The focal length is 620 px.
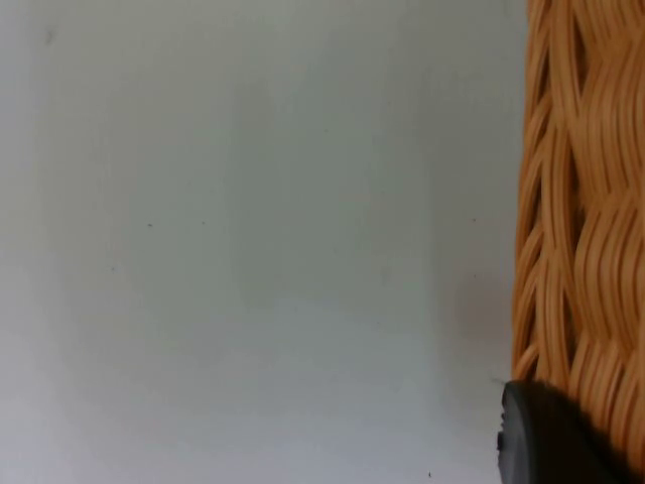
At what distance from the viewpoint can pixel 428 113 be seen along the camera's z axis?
0.264 metres

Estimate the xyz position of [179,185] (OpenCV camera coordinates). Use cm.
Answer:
(-5.3, -2.5, 22.6)

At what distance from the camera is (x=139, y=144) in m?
0.220

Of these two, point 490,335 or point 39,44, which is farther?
point 490,335

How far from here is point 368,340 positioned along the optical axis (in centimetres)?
25.6

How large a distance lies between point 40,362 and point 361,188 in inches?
5.29

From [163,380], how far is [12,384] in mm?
49

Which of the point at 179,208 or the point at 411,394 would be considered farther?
the point at 411,394

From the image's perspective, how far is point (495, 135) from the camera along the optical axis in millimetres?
277

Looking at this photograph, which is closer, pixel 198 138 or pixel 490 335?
pixel 198 138

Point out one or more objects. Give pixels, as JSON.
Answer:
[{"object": "weave", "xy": [579, 202]}]

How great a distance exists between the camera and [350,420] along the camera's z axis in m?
0.254

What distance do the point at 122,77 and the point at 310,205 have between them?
0.270 ft

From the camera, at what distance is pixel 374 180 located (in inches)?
10.04

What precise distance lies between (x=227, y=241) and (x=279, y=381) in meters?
0.059

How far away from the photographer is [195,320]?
0.752ft

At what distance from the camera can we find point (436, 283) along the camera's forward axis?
268 millimetres

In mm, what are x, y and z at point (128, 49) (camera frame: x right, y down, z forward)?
(-69, -71, 218)
